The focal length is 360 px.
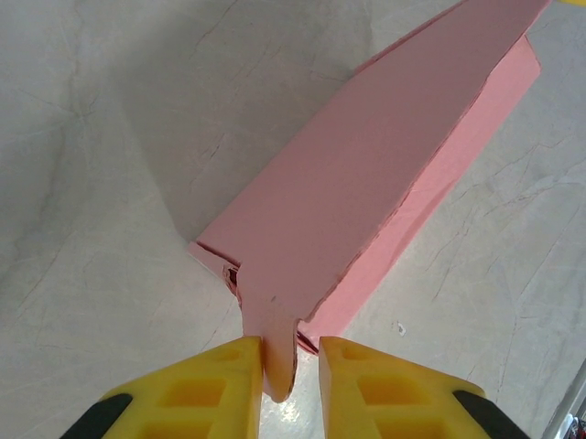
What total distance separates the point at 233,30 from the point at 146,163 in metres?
0.094

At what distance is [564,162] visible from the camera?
29.9cm

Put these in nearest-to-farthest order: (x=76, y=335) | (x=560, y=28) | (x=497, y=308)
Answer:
(x=76, y=335) → (x=497, y=308) → (x=560, y=28)

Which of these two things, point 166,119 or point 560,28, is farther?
point 560,28

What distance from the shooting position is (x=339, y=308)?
111mm

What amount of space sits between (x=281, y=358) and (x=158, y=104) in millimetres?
163

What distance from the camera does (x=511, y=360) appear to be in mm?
275

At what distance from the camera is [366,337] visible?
234mm

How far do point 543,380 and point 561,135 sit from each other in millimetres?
201

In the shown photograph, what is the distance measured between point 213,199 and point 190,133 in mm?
39

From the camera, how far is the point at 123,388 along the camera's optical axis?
0.066 meters

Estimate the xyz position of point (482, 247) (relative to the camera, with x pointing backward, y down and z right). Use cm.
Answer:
(-26.7, 2.0, 14.5)

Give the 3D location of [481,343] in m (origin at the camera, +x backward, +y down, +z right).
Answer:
(-0.265, 0.092, 0.144)

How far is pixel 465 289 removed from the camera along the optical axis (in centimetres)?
26.2

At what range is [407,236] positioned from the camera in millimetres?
123

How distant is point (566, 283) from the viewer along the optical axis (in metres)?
0.296

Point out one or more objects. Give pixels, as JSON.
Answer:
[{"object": "box", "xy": [366, 183]}]

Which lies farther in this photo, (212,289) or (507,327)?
(507,327)
